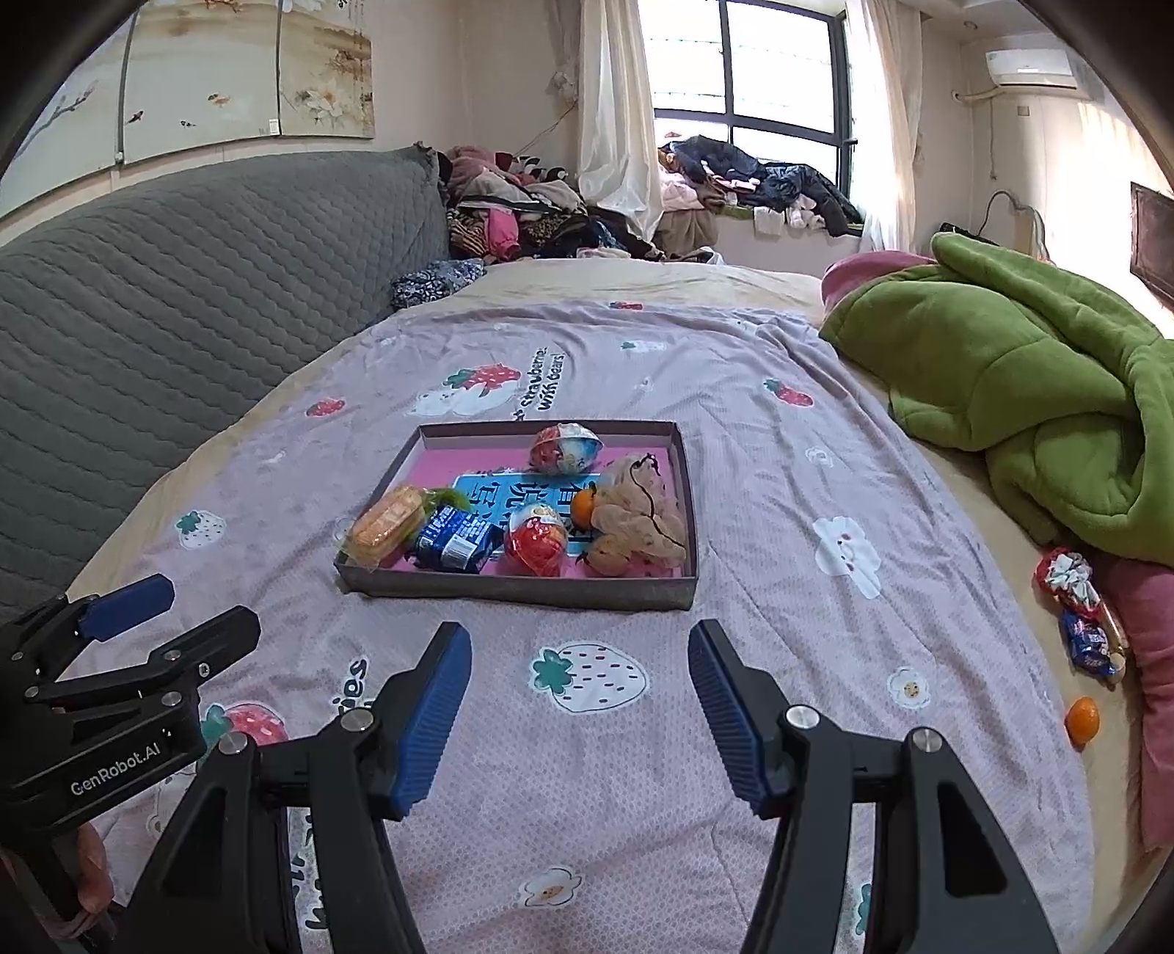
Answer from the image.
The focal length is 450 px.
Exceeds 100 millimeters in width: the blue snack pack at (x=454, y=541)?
no

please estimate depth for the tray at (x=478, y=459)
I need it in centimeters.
Roughly 49.6 centimeters from the viewpoint.

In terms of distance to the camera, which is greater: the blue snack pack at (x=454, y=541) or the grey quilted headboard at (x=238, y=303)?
The grey quilted headboard is the farther one.

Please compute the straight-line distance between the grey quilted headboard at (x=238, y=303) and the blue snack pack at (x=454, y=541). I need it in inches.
Roughly 32.6 inches in a straight line.

